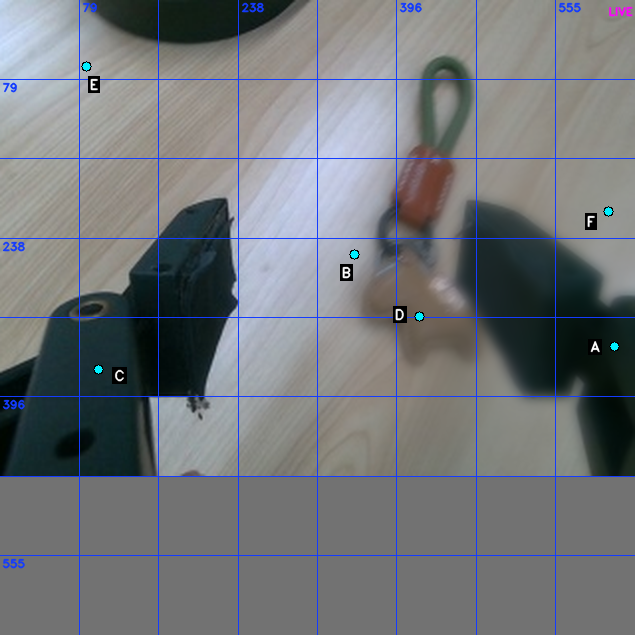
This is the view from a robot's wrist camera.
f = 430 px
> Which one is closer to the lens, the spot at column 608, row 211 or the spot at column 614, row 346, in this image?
the spot at column 614, row 346
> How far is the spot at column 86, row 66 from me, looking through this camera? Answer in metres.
0.242m
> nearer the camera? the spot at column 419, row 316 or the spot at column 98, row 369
the spot at column 98, row 369
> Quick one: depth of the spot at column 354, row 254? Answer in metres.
0.206m
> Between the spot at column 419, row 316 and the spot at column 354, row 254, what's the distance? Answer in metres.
0.042m
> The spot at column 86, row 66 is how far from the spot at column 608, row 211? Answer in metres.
0.292m
